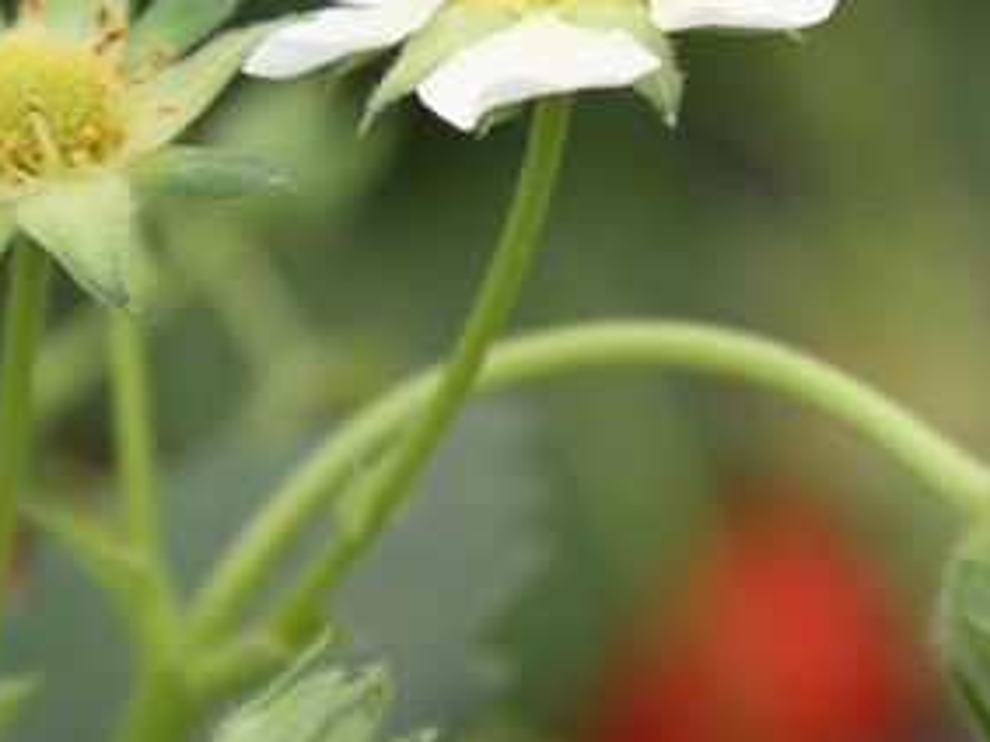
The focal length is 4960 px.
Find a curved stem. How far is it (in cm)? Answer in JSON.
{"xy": [547, 365], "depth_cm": 22.6}
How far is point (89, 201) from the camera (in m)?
0.21
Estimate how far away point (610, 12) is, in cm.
22.0
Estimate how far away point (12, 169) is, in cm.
21.5
